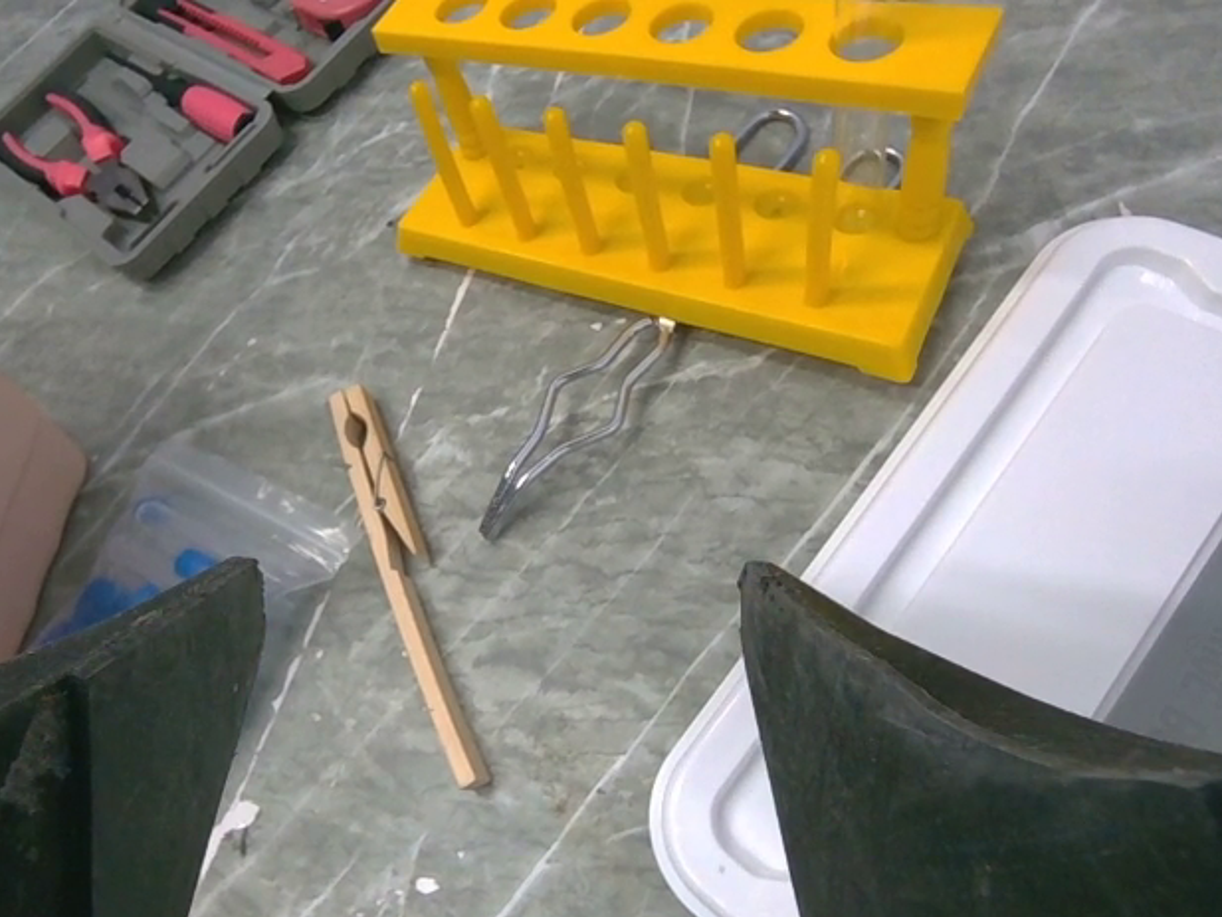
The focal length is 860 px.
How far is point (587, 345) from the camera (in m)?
0.367
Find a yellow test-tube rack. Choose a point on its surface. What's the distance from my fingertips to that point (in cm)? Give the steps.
Where the fingertips would meet: pixel (497, 579), depth ~ 14.9 cm
Yellow test-tube rack: pixel (757, 272), depth ~ 32.9 cm
Forward = object depth - fingertip depth = 32.9 - 14.9 = 18.0 cm
Right of the fingertips ~ 9.3 cm
Down from the fingertips ~ -9.5 cm
Straight-line distance = sqrt(forward**2 + right**2 + down**2) = sqrt(18.0**2 + 9.3**2 + (-9.5)**2) = 22.4 cm
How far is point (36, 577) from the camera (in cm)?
37.9
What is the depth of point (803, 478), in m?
0.316
